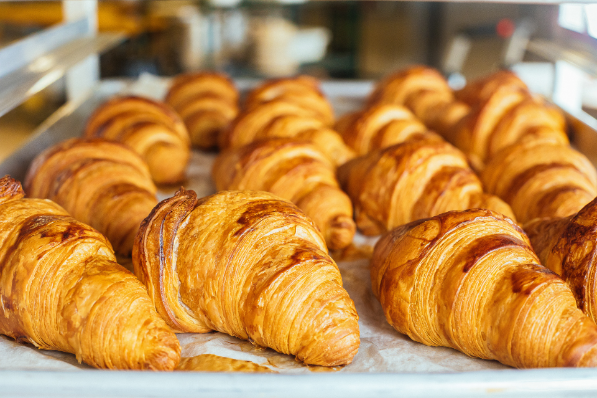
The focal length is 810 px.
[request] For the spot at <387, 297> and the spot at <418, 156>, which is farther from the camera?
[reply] My answer is the spot at <418, 156>.
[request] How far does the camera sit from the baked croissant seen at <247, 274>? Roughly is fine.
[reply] Its depth is about 40 centimeters.
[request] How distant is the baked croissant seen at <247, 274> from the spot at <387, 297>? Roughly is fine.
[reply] About 8 centimeters.
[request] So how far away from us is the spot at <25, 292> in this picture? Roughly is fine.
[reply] It's about 39 centimeters away.
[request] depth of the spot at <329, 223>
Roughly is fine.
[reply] Looks like 50 centimeters.
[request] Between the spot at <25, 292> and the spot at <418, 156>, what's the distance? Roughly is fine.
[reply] It's about 25 centimeters.
